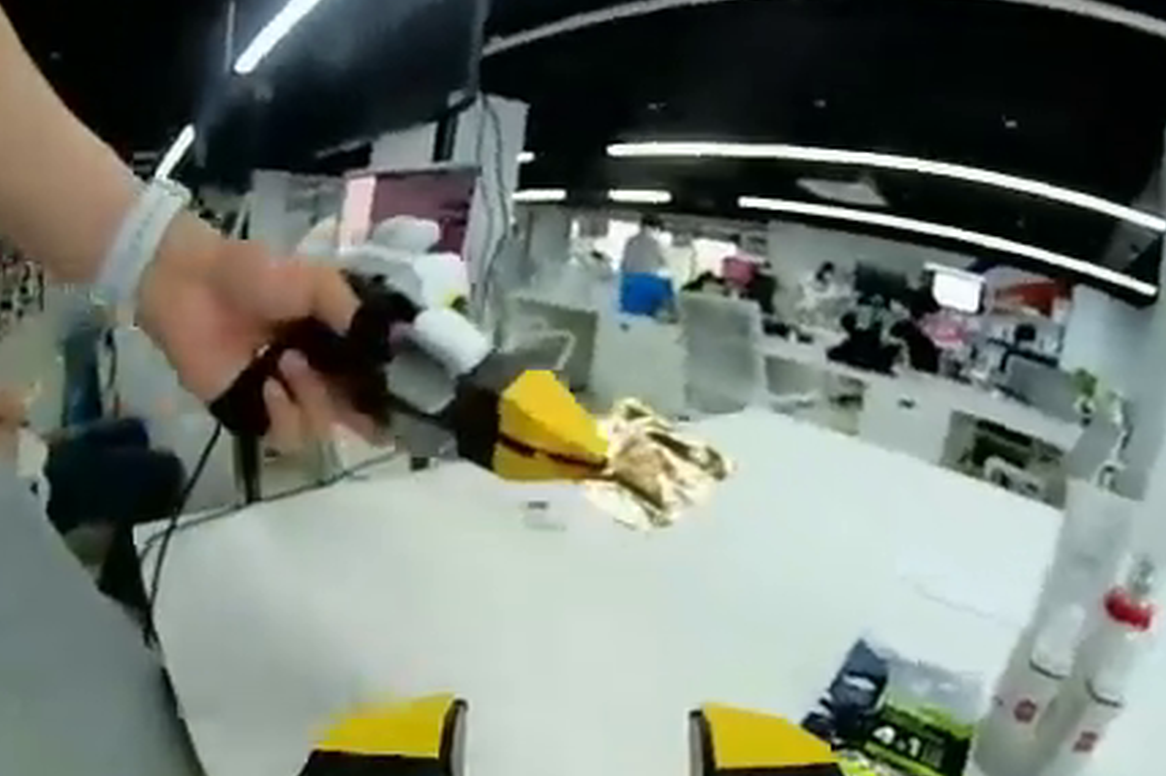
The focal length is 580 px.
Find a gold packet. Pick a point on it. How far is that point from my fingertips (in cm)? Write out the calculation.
Where the fingertips would meet: pixel (609, 678), depth ~ 12.8 cm
Gold packet: pixel (663, 469), depth ~ 22.5 cm
Ahead = object depth - fingertip depth = 22.5 - 12.8 = 9.7 cm
Right of the fingertips ~ 2.9 cm
Down from the fingertips ~ -4.5 cm
Total distance = sqrt(ahead**2 + right**2 + down**2) = sqrt(9.7**2 + 2.9**2 + (-4.5)**2) = 11.1 cm
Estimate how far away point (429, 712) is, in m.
0.098
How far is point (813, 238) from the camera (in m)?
5.029
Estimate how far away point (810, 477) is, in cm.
78.5
